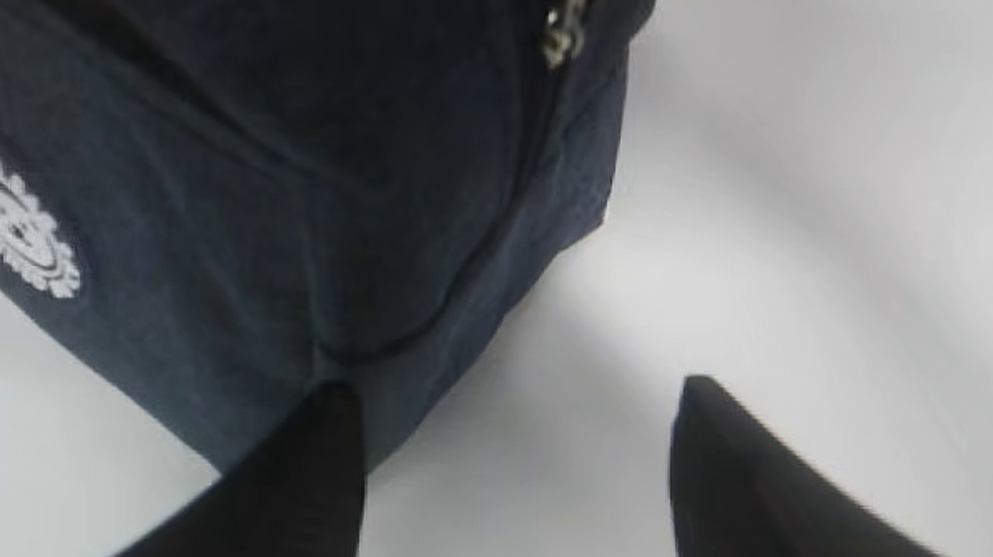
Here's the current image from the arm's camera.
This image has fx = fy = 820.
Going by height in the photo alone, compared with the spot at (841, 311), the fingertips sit lower.
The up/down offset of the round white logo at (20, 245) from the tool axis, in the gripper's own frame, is 1.8 cm up.
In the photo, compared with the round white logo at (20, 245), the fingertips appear lower.
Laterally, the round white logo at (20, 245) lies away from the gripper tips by 9.1 cm left.
